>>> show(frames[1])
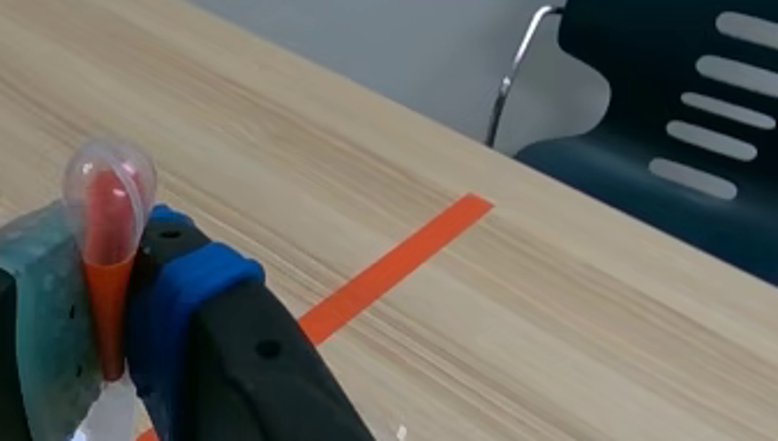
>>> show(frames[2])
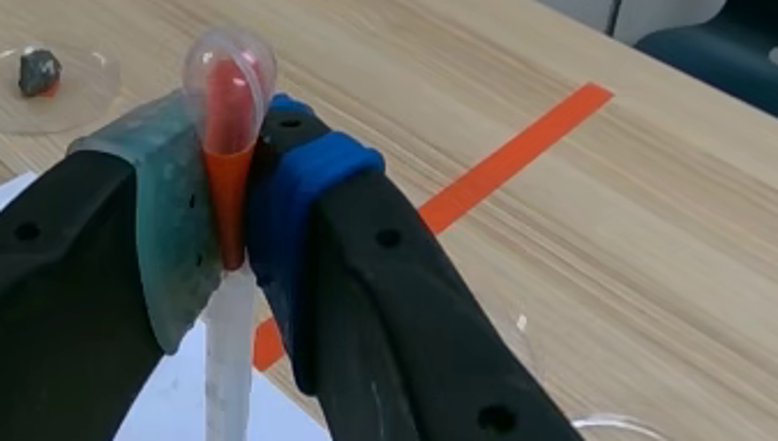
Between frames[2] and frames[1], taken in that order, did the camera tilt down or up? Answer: Up
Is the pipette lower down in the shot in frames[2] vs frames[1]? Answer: No
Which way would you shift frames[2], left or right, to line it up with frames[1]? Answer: Left
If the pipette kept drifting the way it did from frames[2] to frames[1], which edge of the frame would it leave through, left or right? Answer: Left
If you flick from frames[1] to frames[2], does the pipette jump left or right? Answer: Right
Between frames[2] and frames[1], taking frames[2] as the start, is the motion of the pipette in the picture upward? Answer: No
